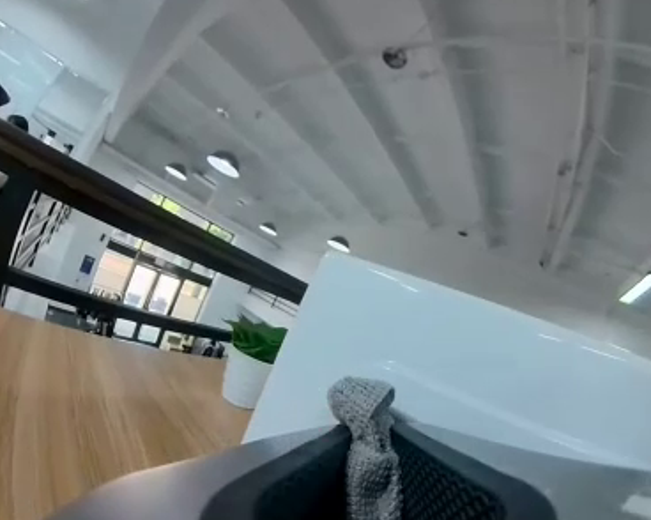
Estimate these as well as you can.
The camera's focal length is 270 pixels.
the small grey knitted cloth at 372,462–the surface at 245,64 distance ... 5.09 m
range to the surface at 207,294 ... 8.87 m
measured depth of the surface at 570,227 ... 3.02 m
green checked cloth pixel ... Green checked cloth not visible
